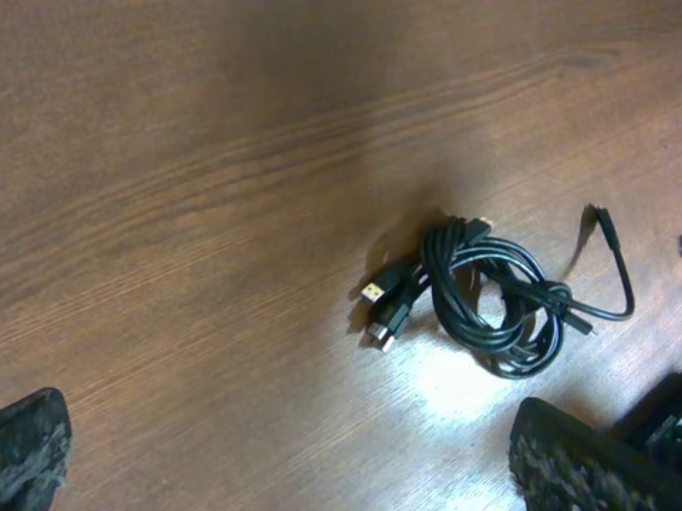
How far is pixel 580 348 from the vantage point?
16.60 inches

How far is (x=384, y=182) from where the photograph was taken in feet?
1.140

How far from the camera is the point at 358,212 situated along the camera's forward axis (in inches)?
13.17

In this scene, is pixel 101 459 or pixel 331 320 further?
pixel 331 320

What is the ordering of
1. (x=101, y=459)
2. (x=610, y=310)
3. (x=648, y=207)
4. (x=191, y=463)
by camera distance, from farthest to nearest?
(x=648, y=207)
(x=610, y=310)
(x=191, y=463)
(x=101, y=459)

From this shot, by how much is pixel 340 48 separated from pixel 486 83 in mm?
140

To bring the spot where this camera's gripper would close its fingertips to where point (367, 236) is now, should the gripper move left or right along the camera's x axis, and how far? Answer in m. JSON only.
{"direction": "right", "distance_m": 0.028}

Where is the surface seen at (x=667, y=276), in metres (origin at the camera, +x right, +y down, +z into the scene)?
(0.325, 0.021, 0.490)

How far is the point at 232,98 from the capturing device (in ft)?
0.986

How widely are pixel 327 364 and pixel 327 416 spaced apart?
3.4cm

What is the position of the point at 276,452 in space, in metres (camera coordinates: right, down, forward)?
(-0.041, 0.124, 0.288)

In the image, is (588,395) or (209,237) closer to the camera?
(209,237)

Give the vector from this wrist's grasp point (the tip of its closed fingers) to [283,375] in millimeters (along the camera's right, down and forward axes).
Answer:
(-28, 43, 201)

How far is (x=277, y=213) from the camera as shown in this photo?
30.6 cm

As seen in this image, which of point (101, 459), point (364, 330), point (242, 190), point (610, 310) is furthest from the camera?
point (610, 310)

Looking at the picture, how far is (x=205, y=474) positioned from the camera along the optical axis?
26.7 centimetres

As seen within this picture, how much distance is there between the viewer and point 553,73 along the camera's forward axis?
1.467ft

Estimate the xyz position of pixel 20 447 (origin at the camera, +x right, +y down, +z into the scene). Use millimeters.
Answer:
(-54, 33, 73)

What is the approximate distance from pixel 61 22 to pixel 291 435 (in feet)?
0.948

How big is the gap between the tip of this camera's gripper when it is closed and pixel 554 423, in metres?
0.049

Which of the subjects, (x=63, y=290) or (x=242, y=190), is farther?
(x=242, y=190)

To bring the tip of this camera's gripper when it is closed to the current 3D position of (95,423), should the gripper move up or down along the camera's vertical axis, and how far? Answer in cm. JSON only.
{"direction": "down", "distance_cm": 5.9}

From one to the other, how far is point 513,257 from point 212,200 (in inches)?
8.86

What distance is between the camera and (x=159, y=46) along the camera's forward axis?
0.282 m

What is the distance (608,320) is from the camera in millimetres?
443

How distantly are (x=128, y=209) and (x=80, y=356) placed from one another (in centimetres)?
8.8

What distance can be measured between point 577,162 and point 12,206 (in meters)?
0.456
